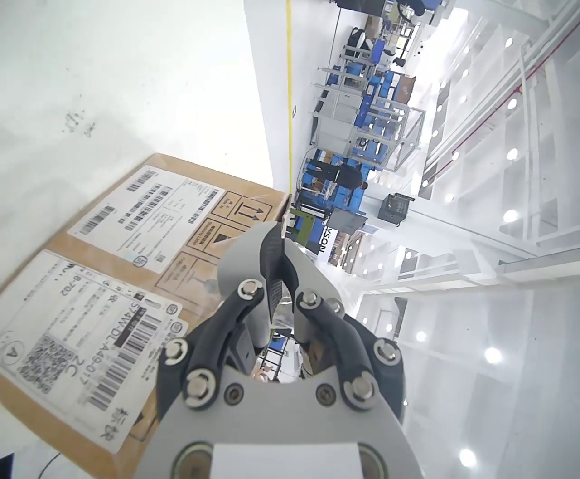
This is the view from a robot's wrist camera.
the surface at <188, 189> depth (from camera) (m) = 0.211
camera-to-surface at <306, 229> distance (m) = 1.145
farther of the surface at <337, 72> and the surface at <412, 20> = surface at <337, 72>
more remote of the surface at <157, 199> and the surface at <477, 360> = surface at <477, 360>
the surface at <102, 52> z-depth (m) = 0.155
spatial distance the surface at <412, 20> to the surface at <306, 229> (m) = 3.608
